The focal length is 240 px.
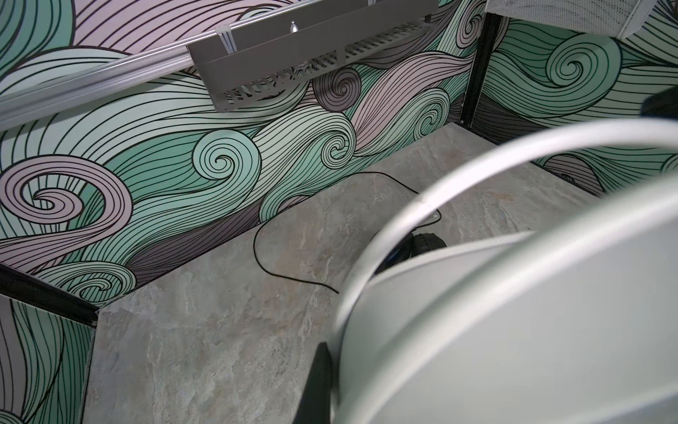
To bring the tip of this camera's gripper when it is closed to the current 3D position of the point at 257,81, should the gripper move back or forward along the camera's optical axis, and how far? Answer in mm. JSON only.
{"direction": "forward", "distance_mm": 243}

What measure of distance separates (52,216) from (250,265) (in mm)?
370

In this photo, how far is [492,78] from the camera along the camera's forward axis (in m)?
0.708

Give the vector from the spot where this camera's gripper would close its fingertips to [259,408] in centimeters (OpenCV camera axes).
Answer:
(-12.5, 24.9, 30.5)

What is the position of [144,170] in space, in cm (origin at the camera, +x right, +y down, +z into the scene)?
(-38.1, -9.0, 47.7)

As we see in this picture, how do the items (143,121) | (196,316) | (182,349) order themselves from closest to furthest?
(143,121), (182,349), (196,316)

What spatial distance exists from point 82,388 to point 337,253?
23.53 inches

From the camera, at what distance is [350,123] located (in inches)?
25.53

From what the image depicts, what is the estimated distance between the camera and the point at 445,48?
2.113 feet

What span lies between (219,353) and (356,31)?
1.908 ft

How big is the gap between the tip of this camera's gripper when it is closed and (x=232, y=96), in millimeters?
347

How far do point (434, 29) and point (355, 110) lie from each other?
0.266 m

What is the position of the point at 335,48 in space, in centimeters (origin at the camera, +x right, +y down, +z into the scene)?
(0.3, -23.7, 35.6)

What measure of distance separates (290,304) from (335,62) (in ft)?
1.409

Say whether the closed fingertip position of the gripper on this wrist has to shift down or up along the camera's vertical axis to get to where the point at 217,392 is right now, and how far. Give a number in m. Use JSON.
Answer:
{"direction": "down", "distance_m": 0.241}

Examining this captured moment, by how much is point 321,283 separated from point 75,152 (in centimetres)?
49.6

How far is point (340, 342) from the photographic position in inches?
3.19

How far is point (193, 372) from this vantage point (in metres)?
0.451

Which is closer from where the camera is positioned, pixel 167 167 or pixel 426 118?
pixel 167 167

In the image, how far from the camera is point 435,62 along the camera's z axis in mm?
655

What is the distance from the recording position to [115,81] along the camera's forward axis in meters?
0.359

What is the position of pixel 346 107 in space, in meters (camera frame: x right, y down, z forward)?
(0.031, -0.266, 0.614)

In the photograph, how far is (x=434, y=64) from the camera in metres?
0.660

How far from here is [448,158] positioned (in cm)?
70.0

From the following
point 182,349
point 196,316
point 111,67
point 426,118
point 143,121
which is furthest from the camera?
point 426,118

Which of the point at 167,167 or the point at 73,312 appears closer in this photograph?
the point at 167,167

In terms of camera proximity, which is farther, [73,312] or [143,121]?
[73,312]
